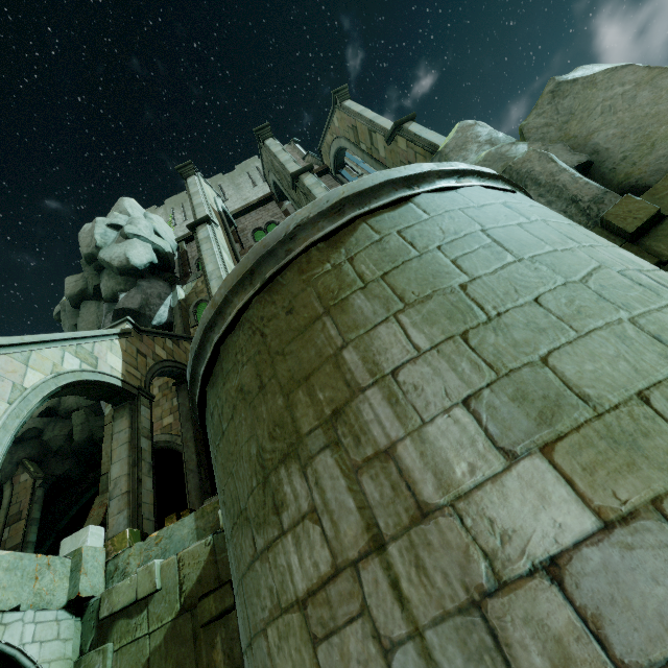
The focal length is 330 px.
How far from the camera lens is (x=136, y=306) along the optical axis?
1695 centimetres

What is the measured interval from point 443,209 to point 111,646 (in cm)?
785

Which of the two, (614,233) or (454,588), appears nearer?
(454,588)

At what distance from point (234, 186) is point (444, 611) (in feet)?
108

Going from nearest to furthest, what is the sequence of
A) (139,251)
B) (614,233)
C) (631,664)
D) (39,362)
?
1. (631,664)
2. (614,233)
3. (39,362)
4. (139,251)

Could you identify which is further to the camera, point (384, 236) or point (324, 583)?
point (384, 236)

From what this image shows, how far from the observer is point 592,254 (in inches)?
99.0

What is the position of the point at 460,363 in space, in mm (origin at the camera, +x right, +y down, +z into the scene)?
(756, 177, 1990)

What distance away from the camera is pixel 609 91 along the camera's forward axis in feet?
23.2

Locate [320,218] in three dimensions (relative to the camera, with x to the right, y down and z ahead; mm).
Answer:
(-125, -1104, 3197)

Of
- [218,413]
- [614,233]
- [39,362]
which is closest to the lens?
[218,413]

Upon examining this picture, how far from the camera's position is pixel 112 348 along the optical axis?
10.2m

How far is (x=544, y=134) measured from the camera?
810 centimetres

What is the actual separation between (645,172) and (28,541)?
29.8 m

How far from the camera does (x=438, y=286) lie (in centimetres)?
237

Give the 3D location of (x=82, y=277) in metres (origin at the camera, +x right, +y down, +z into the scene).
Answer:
(-15.05, -3.41, 20.03)

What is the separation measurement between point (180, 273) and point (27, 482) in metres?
16.2

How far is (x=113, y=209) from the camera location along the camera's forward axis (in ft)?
72.0

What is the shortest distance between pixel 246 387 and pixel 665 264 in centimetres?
647

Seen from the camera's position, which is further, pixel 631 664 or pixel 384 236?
pixel 384 236

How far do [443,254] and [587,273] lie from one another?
971 mm

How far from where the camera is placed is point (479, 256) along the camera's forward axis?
2.50 m

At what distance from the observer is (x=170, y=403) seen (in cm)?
1492
